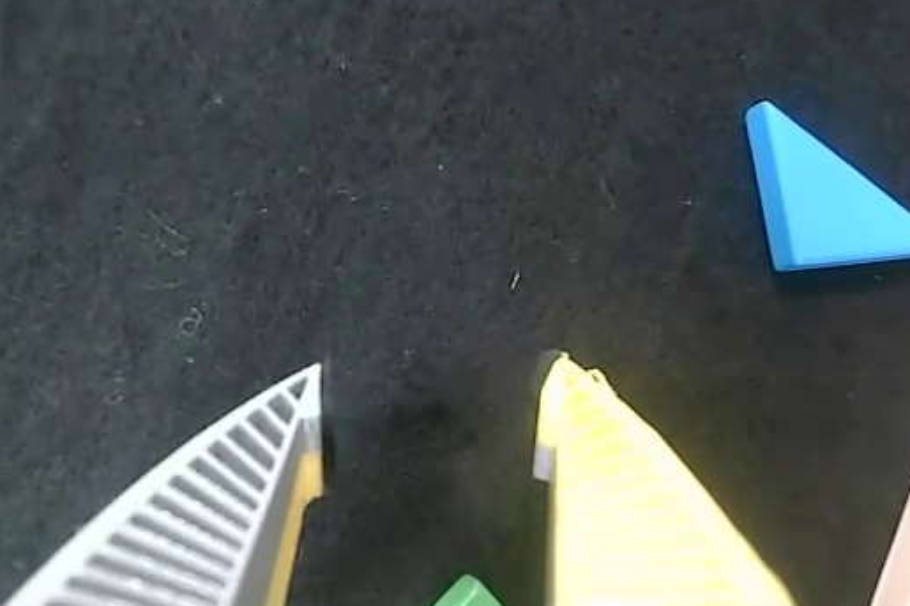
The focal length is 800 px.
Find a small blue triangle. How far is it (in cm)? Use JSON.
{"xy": [827, 207], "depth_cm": 15.9}
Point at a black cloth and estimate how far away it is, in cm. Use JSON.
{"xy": [96, 119], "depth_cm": 15.8}
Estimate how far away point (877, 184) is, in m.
0.170
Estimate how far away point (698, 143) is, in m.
0.168
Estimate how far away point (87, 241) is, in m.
0.154
